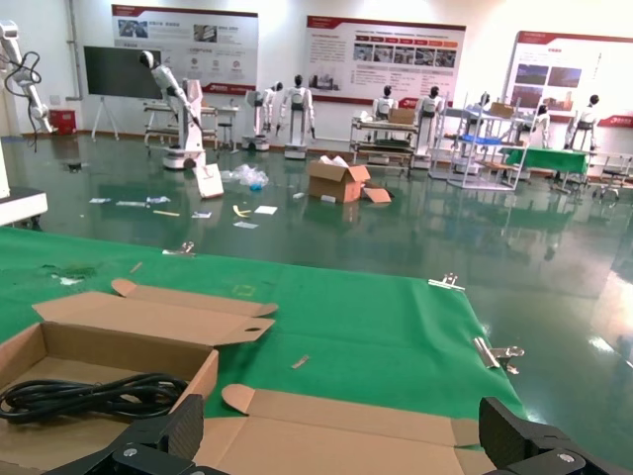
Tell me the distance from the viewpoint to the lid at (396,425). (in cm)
Maybe 44.9 cm.
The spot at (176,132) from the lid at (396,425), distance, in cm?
That's roughly 692.0 cm.
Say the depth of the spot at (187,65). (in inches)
266.0 in.
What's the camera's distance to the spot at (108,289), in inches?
Somewhere near 27.7 in.
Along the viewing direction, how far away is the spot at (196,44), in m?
Looks like 6.627 m.
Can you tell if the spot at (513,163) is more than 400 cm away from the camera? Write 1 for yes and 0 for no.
1
